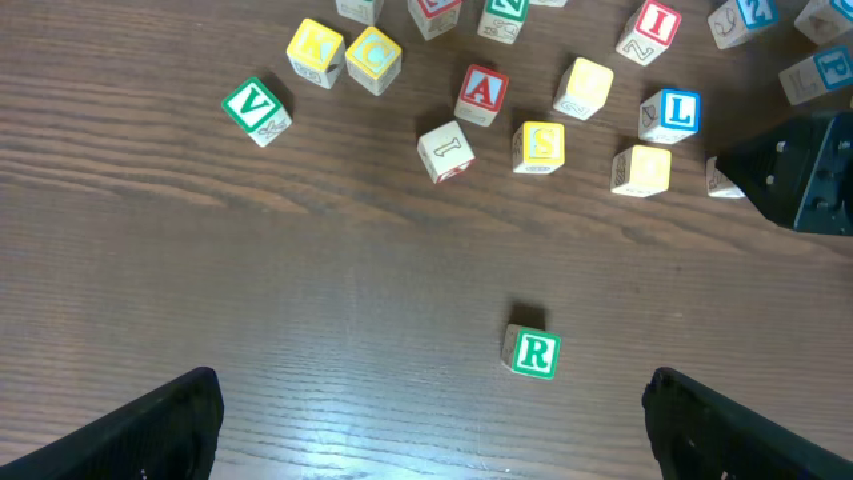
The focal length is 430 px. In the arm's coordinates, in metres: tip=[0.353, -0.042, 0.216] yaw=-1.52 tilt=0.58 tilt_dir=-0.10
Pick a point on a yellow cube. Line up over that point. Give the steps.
Yellow cube: at (644, 162)
Where the gripper would land: (397, 320)
Error right in the image ≈ 0.174 m
Error up in the image ≈ 0.115 m
Image right, in the arm's axes = (cos(yaw), sin(yaw)) = (cos(-1.52), sin(-1.52)) = (0.051, -0.999)
Image up, in the arm's axes = (-sin(yaw), cos(yaw)) = (0.999, 0.051)
Move = error right * image right + error up * image up = 0.174 * (0.051, -0.999) + 0.115 * (0.999, 0.051) = (0.124, -0.168) m
Target = tip + move = (0.353, -0.042) + (0.124, -0.168) = (0.477, -0.210) m
Length of the move = sqrt(0.124^2 + (-0.168)^2) = 0.209 m
Lined up before moving (within 0.02 m)? 0.209 >= 0.02, so no
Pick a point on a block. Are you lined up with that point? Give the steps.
Block: at (253, 107)
Where the gripper would land: (397, 320)
Error right in the image ≈ -0.101 m
Error up in the image ≈ 0.143 m
Image right, in the arm's axes = (cos(yaw), sin(yaw)) = (cos(-1.52), sin(-1.52)) = (0.051, -0.999)
Image up, in the arm's axes = (-sin(yaw), cos(yaw)) = (0.999, 0.051)
Move = error right * image right + error up * image up = -0.101 * (0.051, -0.999) + 0.143 * (0.999, 0.051) = (0.138, 0.108) m
Target = tip + move = (0.353, -0.042) + (0.138, 0.108) = (0.491, 0.066) m
Length of the move = sqrt(0.138^2 + 0.108^2) = 0.175 m
Lined up (within 0.02 m)? 0.175 >= 0.02, so no
